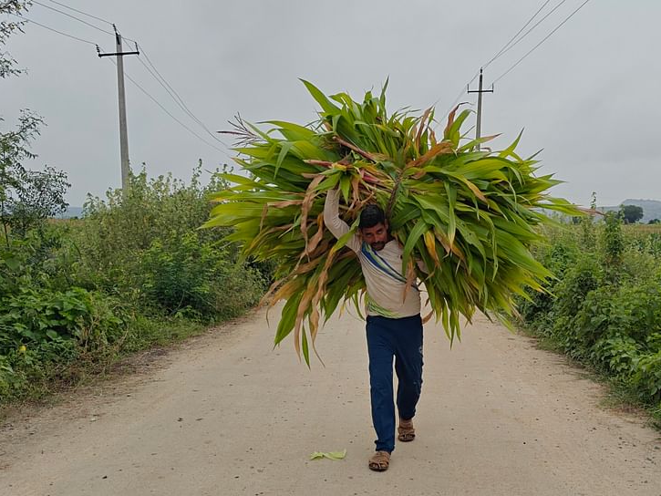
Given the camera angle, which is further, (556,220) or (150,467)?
(556,220)

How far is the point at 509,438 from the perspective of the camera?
5047mm

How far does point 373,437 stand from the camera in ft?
16.8

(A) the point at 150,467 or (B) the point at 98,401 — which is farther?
(B) the point at 98,401

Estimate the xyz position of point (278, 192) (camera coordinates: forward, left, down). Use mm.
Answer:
(4726, 336, -362)

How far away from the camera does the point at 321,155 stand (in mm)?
4756

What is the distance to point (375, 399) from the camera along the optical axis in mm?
4593

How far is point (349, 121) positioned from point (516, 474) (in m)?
2.50

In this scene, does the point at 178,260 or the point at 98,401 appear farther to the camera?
the point at 178,260

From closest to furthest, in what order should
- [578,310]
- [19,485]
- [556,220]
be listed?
[19,485] < [556,220] < [578,310]

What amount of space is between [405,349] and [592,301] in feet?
13.3

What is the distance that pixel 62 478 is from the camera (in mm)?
4474

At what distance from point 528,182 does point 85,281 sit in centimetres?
621

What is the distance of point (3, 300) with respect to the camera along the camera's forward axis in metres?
7.44

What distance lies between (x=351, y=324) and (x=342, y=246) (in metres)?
6.78

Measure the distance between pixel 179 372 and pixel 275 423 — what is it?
8.23 ft

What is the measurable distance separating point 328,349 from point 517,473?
15.3 ft

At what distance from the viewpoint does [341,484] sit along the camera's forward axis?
4.21 meters

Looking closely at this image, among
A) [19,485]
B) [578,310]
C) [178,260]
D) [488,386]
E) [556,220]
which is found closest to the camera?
[19,485]

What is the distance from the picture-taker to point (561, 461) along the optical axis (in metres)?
4.52

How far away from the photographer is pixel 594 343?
772cm

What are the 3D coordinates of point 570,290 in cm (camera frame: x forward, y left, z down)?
(889, -305, 54)

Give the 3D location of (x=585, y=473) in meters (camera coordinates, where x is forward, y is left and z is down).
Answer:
(4.30, -1.57, 1.39)
